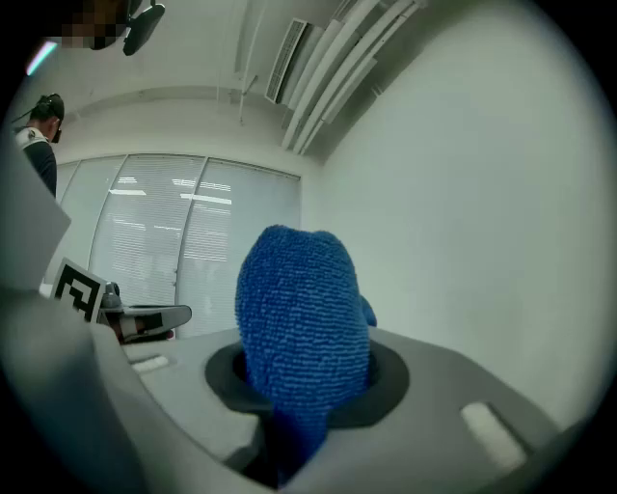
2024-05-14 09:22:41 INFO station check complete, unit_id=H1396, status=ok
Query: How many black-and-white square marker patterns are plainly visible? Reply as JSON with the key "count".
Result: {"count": 1}
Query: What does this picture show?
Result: A fisheye view from a gripper shows a blue textured fabric item held up close in a white room, with glass panels and a person in the background.
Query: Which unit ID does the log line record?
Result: The log line records the unit ID H1396.
Query: Checking: how far is the spot at pixel column 387, row 182 from the spot at pixel column 226, row 272 (centimeters)?
Result: approximately 141.9 cm
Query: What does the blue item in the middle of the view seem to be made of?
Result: It seems to be made of a soft, terry-like fabric.
